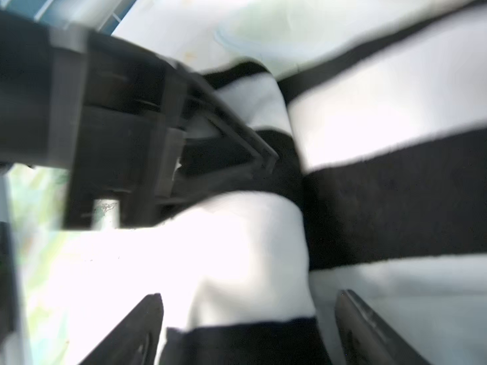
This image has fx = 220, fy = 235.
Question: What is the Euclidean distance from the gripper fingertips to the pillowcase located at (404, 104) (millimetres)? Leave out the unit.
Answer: 147

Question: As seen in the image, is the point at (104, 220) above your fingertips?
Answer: yes

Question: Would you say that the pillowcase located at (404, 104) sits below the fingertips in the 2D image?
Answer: no

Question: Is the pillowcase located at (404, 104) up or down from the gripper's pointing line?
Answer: up

